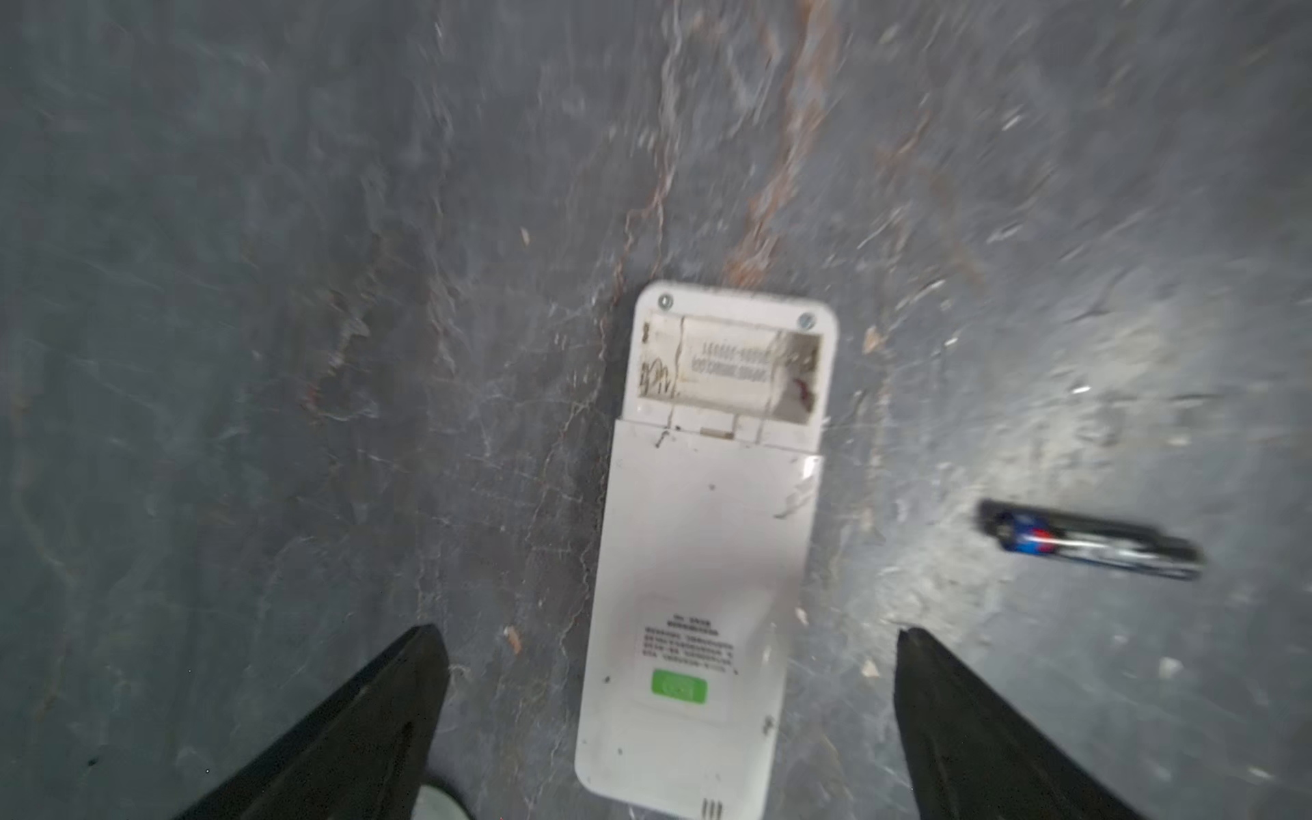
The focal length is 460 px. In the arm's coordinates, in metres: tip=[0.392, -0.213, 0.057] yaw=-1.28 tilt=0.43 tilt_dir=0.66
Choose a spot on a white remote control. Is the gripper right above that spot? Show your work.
White remote control: at (702, 568)
Where the gripper would land: (678, 588)
Gap right in the image ≈ 0.007 m
Gap up in the image ≈ 0.006 m
Image right, in the arm's axes = (cos(yaw), sin(yaw)) = (cos(-1.28), sin(-1.28)) = (0.287, -0.958)
Image up, in the arm's axes = (-sin(yaw), cos(yaw)) = (0.958, 0.287)
Move = gap right * image right + gap up * image up = 0.007 * (0.287, -0.958) + 0.006 * (0.958, 0.287) = (0.008, -0.005) m
New position = tip + move = (0.392, -0.213) + (0.008, -0.005) = (0.400, -0.218) m
Distance to move = sqrt(0.008^2 + (-0.005)^2) = 0.009 m
Lined up (within 0.02 m)? 0.009 < 0.02, so yes
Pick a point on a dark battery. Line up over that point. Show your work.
Dark battery: at (1094, 540)
Where the gripper would land: (678, 588)
Gap right in the image ≈ 0.108 m
Gap up in the image ≈ 0.015 m
Image right, in the arm's axes = (cos(yaw), sin(yaw)) = (cos(-1.28), sin(-1.28)) = (0.287, -0.958)
Image up, in the arm's axes = (-sin(yaw), cos(yaw)) = (0.958, 0.287)
Move = gap right * image right + gap up * image up = 0.108 * (0.287, -0.958) + 0.015 * (0.958, 0.287) = (0.045, -0.099) m
New position = tip + move = (0.392, -0.213) + (0.045, -0.099) = (0.437, -0.312) m
Distance to move = sqrt(0.045^2 + (-0.099)^2) = 0.109 m
Lined up to begin with (within 0.02 m)? 0.109 >= 0.02, so no
